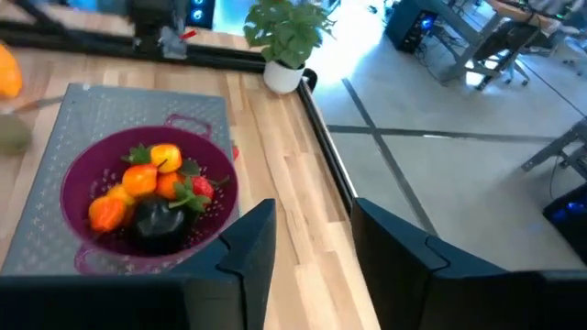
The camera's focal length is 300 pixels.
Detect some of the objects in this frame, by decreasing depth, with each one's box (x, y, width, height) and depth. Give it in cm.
1. black computer tower: [385, 0, 52, 53], 340.1 cm
2. office desk: [429, 0, 124, 91], 301.0 cm
3. black computer tower: [543, 183, 44, 79], 220.7 cm
4. green potted plant: [243, 0, 91, 94], 60.8 cm
5. office desk: [0, 7, 379, 323], 48.3 cm
6. orange pepper: [150, 144, 32, 29], 29.6 cm
7. orange pepper: [156, 172, 28, 28], 29.5 cm
8. purple colander: [61, 115, 177, 159], 29.4 cm
9. orange pepper: [106, 184, 30, 42], 28.7 cm
10. orange fruit: [106, 184, 30, 22], 28.7 cm
11. red strawberry: [191, 176, 24, 25], 28.6 cm
12. orange pepper: [122, 164, 36, 34], 28.4 cm
13. gray cutting board: [0, 83, 232, 192], 28.0 cm
14. orange pepper: [88, 196, 39, 37], 26.5 cm
15. black bell pepper: [128, 196, 68, 59], 26.2 cm

